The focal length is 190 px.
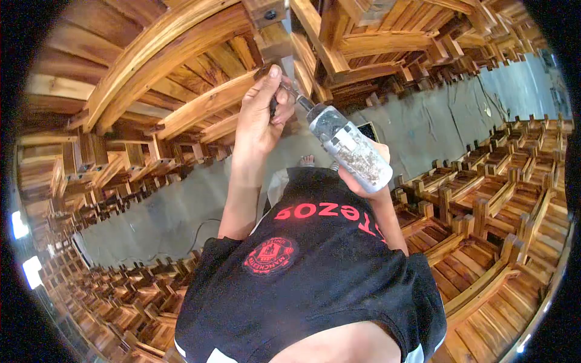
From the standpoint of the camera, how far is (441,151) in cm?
130.1

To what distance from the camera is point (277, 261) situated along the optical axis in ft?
0.603

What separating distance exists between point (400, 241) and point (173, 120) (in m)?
0.691

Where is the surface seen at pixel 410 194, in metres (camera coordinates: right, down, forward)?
(0.776, 0.120, 1.085)

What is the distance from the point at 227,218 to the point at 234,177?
9.2 cm

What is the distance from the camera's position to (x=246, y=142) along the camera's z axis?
0.252m

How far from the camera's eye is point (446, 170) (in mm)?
1152

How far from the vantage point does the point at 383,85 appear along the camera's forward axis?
1.185m

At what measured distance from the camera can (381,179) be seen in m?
0.209

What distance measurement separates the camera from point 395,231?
314 millimetres

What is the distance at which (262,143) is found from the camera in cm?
25.8

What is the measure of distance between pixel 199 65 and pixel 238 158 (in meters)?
0.270

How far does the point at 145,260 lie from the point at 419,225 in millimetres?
2527

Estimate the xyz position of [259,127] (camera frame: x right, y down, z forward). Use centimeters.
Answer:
(-5.0, -6.7, 24.5)

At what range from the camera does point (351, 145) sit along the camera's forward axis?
0.204 meters

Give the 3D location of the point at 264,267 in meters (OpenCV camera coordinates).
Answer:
(-0.033, 0.096, 0.179)
